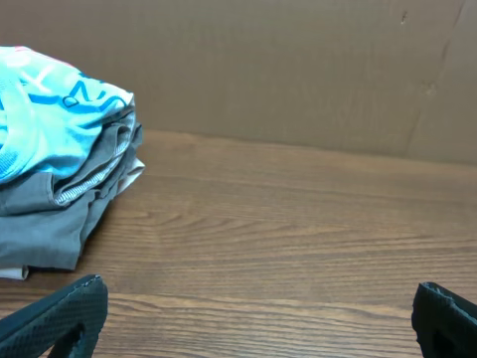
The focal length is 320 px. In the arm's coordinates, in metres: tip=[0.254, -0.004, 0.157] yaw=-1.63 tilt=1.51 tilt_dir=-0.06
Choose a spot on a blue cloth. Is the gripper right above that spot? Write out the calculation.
Blue cloth: pixel (28, 109)
Going straight down, the gripper lands: below the picture
Offset right in the picture ≈ -0.206 m
Offset up in the picture ≈ 0.212 m
Picture right, in the arm's axes = (cos(yaw), sin(yaw)) = (cos(-1.63), sin(-1.63)) = (-0.059, -0.998)
Picture up, in the arm's axes = (-sin(yaw), cos(yaw)) = (0.998, -0.059)
Move = offset right * picture right + offset up * picture up = -0.206 * (-0.059, -0.998) + 0.212 * (0.998, -0.059) = (0.224, 0.193) m
Target = tip + move = (0.254, -0.004) + (0.224, 0.193) = (0.478, 0.189) m
Length of the move = sqrt(0.224^2 + 0.193^2) = 0.296 m
Lined up (within 0.02 m)? 0.296 >= 0.02, so no
